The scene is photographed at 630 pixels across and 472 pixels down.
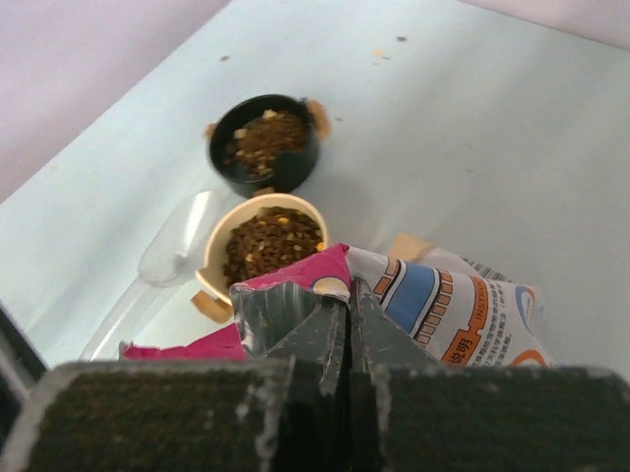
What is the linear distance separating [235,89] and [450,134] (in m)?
0.321

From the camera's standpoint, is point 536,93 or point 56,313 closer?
point 536,93

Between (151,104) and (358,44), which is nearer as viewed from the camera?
(358,44)

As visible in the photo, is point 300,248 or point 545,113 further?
point 545,113

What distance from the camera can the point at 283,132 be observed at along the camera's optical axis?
510 millimetres

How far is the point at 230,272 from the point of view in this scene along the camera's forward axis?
44.0 centimetres

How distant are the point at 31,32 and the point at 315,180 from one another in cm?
45.2

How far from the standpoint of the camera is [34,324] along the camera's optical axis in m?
0.527

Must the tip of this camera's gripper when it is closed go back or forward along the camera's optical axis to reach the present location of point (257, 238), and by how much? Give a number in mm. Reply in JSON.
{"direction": "forward", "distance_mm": 296}

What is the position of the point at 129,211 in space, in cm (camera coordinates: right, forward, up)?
(-24.0, 57.1, 3.1)

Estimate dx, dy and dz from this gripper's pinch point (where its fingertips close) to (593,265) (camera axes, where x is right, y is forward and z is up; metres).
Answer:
(0.253, 0.231, -0.010)

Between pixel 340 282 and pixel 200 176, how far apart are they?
471 mm

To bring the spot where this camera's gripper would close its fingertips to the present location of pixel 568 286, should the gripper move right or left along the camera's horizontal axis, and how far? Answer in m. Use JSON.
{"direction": "right", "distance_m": 0.226}

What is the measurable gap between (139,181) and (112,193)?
0.039m

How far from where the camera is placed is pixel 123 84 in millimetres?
728

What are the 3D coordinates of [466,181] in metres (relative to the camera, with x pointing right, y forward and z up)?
(0.168, 0.458, 0.061)

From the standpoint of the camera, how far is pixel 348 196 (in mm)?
491

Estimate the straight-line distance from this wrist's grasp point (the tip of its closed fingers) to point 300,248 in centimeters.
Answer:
28.2

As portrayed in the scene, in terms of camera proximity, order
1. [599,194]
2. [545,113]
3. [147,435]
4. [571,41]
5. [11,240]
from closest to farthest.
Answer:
[147,435], [599,194], [545,113], [571,41], [11,240]

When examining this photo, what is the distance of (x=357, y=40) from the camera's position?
1.999 feet

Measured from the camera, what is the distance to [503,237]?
16.41 inches

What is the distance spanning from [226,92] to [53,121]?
28.1 cm

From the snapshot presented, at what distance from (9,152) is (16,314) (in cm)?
26.5

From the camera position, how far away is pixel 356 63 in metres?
0.589

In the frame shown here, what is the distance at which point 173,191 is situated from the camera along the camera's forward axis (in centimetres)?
56.6

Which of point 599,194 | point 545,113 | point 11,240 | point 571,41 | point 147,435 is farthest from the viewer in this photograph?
point 11,240

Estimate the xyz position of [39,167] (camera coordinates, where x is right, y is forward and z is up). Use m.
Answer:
(-0.433, 0.704, 0.108)
